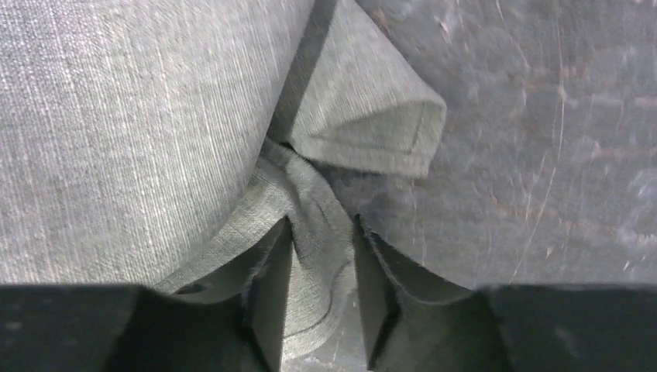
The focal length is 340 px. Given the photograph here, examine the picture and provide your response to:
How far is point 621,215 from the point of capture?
6.09 inches

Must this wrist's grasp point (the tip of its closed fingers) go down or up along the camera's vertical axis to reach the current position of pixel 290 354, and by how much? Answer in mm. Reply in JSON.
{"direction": "down", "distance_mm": 64}

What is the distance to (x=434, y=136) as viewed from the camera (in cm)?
13.9

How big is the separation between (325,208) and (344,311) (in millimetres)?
56

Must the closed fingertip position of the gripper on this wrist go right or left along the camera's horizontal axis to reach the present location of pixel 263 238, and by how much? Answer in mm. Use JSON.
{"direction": "left", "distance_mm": 21}

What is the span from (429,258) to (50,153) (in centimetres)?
15.0

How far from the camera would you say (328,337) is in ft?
0.541

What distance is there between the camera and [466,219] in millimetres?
154

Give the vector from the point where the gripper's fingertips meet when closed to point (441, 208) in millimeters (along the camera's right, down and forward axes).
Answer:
(54, -7, 3)

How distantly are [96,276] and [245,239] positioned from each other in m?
0.054

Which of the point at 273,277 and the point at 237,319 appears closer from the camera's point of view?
the point at 237,319

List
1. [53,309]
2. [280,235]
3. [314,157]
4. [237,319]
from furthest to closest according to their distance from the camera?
[314,157] > [280,235] > [237,319] > [53,309]

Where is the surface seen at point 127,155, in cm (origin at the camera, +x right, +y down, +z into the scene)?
(-6.1, -1.0, 10.2)

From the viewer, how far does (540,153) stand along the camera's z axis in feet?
0.484

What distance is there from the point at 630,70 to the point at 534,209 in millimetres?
69

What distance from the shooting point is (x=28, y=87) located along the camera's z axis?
9.6cm

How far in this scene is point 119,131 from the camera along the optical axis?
10.1cm

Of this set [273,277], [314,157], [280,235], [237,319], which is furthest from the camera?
[314,157]

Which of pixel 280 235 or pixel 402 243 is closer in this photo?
pixel 280 235

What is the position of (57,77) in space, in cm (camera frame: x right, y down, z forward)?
(-7.8, -3.2, 9.6)

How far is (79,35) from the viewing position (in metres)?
0.097

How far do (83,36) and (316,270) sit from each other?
117 millimetres

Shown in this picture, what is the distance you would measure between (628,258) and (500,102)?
101 millimetres

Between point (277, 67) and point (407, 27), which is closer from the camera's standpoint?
point (277, 67)

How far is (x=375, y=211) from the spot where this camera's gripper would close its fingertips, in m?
0.024

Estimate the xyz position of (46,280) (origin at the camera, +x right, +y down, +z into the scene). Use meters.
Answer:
(-0.088, 0.029, 0.105)

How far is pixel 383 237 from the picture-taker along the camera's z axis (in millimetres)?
155
